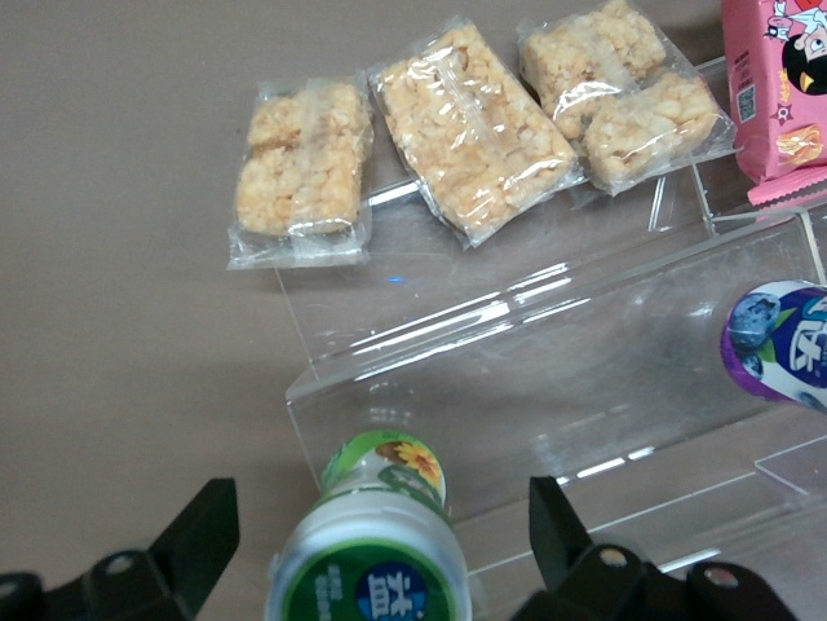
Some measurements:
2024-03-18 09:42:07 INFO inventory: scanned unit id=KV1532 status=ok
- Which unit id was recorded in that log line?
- The recorded unit id was KV1532.
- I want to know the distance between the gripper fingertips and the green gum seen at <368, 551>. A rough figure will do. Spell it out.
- three centimetres
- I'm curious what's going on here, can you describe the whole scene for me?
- A clear, tiered plastic stand sits on a plain grey-brown surface, with clear-wrapped, pale golden snack blocks along the top and a pink package at the upper right. A purple and white container with blueberry pictures is at the right, and a white and green one stands near the bottom. Two black gripper fingers reach in from the bottom edge.
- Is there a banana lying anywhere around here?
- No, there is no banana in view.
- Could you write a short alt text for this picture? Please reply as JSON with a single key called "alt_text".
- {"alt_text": "Packaged snacks and colourful containers on and around a clear plastic stand, with black gripper fingers at the bottom edge."}
